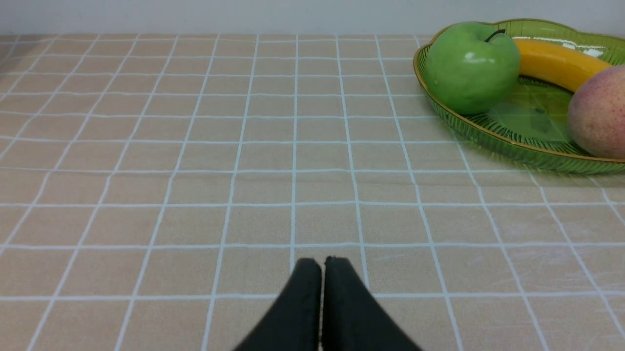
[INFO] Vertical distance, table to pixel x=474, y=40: 7.1 cm.
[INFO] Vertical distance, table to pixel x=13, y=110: 0.0 cm.
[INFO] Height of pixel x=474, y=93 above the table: 3.4 cm.
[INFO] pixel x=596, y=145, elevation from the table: 1.5 cm.
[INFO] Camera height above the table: 22.7 cm.
